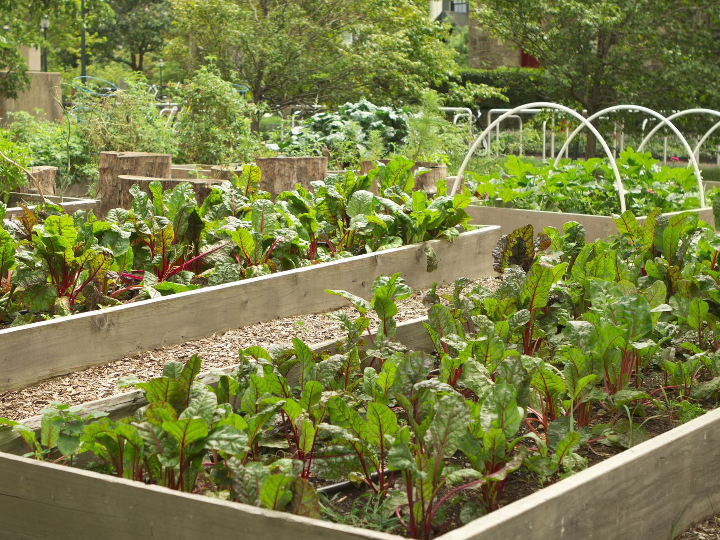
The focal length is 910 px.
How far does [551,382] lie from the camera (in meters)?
2.61

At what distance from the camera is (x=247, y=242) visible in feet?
14.9

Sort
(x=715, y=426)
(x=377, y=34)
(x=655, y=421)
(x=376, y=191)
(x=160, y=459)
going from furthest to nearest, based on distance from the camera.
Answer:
(x=377, y=34)
(x=376, y=191)
(x=655, y=421)
(x=715, y=426)
(x=160, y=459)

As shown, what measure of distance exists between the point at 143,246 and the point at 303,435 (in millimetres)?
2519

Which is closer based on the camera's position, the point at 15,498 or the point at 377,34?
the point at 15,498

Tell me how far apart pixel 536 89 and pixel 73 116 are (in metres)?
8.67

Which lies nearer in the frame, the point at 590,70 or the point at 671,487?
the point at 671,487

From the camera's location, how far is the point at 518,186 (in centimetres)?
764

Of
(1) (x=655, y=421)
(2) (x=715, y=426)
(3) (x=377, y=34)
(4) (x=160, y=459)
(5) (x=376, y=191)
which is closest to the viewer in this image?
(4) (x=160, y=459)

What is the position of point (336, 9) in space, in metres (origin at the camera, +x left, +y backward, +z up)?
(0.37, -14.26, 4.09)

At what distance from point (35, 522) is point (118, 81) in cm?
3374

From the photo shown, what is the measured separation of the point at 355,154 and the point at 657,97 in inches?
263

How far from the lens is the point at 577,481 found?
2048 millimetres

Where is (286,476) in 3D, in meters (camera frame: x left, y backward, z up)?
(0.16, -1.92, -0.44)

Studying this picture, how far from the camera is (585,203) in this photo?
7.11 metres

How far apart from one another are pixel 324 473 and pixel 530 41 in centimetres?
1317

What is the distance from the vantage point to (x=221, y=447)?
81.9 inches

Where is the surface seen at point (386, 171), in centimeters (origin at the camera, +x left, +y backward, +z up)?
(-17, -595, 64)

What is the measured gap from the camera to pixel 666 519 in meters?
2.36

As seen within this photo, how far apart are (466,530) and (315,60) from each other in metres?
12.8

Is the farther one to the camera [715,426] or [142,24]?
[142,24]

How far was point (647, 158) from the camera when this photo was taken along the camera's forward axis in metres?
7.73

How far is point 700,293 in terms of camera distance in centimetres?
372
